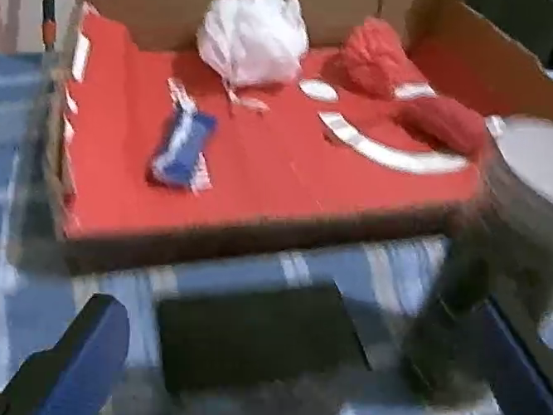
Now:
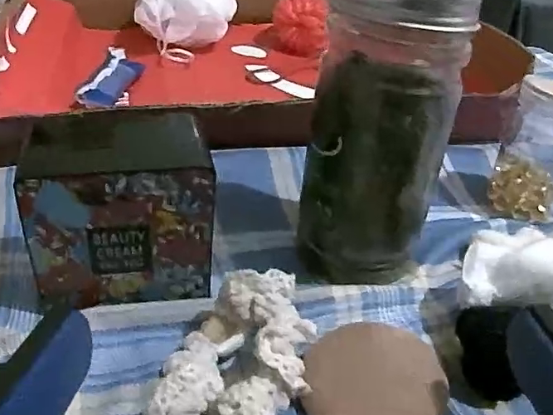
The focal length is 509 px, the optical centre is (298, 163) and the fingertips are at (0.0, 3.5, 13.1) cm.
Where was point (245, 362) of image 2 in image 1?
out of view
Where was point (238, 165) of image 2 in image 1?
[336, 268]
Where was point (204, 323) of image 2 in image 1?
out of view
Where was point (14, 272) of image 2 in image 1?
[131, 412]
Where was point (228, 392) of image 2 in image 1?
out of view
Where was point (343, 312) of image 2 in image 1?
out of view
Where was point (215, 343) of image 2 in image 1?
out of view
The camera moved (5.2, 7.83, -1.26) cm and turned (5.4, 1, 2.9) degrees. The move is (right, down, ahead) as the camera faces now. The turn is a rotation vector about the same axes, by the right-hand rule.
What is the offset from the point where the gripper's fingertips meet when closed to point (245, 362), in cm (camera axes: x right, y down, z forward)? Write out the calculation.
Match in image 1: out of view, so can't triangulate
Estimated depth ≈ 16.0 cm
Right of the camera ≈ -1.8 cm
Down from the camera ≈ 6.6 cm
From the fingertips = (right, down, depth) - fingertips = (-1.8, 6.6, 16.0) - (0.0, 3.5, 13.1) = (-1.8, 3.1, 2.9) cm
Between the fingers? no
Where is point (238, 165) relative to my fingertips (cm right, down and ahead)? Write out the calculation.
Match in image 1: (336, 268)
Lens distortion: small
With the camera's turn undone = (336, 268) rotated by (-5.4, -1, -2.9) degrees = (335, 317)
Parallax in y = 317 - 165 = 152 px
Pixels from centre = 317 - 163 = 154 px
Depth = (focal length * move down - pixels from centre * move ahead) / parallax = (509 * 7.83 - 154 * (-1.26)) / 152 = (3985.47 - (-194.04)) / 152 = 4179.51 / 152 = 27.5 cm
Right of the camera = (x - centre x) * depth / focal length = (238 - 298) * 27.5 / 509 = -3.2 cm
Down from the camera = (y - centre y) * depth / focal length = (165 - 163) * 27.5 / 509 = 0.1 cm
From the fingertips = (right, down, depth) - fingertips = (-3.2, 0.1, 27.5) - (0.0, 3.5, 13.1) = (-3.2, -3.4, 14.4) cm
Between the fingers? no
